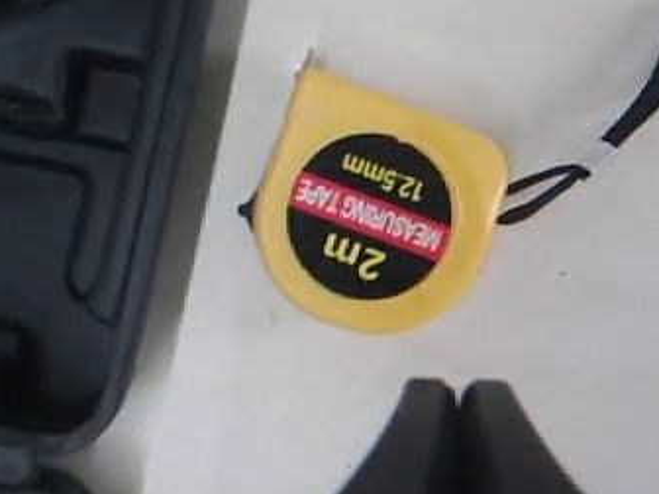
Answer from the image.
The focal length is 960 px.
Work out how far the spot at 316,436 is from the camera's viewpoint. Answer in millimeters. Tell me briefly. The distance from the camera to the spot at 316,436 is 260 mm.
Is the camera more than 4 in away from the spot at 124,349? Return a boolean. true
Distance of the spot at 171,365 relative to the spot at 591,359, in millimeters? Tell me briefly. Between the spot at 591,359 and the spot at 171,365, the distance is 112 mm.
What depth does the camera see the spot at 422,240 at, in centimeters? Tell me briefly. In camera coordinates, the spot at 422,240 has a depth of 23.6 cm.
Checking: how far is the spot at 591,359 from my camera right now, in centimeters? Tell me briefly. From the viewpoint of this photo, the spot at 591,359 is 25.9 cm away.
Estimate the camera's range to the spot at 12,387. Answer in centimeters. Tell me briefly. Relative to the camera, the spot at 12,387 sits at a depth of 24.2 cm.
